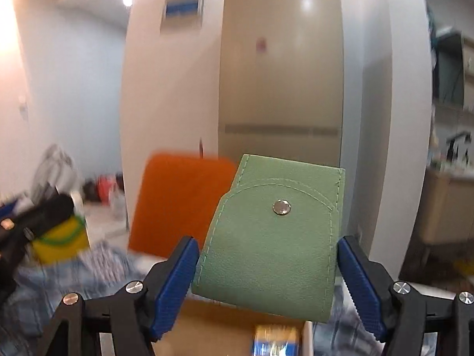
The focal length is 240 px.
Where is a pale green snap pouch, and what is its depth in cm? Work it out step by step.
Location: (269, 251)
Edges: (210, 226), (335, 246)
Size in pixels = √((335 − 210)² + (246 − 226)²) = 127 px
True size ≈ 6.6 cm
Depth = focal length × true size / size in pixels = 240 × 6.6 / 127 = 12.5 cm
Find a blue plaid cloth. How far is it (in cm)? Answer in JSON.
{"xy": [347, 354], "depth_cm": 22.9}
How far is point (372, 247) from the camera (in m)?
1.145
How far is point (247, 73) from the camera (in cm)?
91.9
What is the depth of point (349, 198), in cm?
156.0
